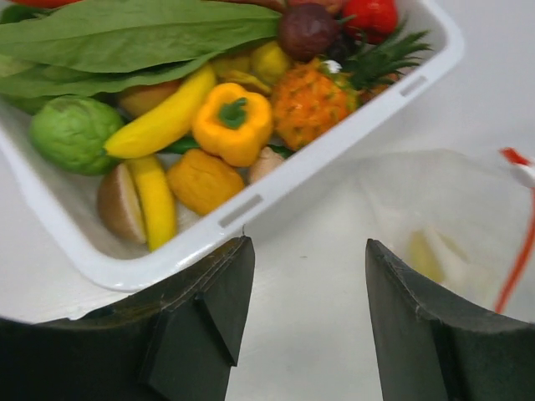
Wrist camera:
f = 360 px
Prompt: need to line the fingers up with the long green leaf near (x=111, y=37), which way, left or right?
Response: Confirmed: left.

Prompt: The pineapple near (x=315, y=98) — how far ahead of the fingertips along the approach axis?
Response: It's 23.6 cm.

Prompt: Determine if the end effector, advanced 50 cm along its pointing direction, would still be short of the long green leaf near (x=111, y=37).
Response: no

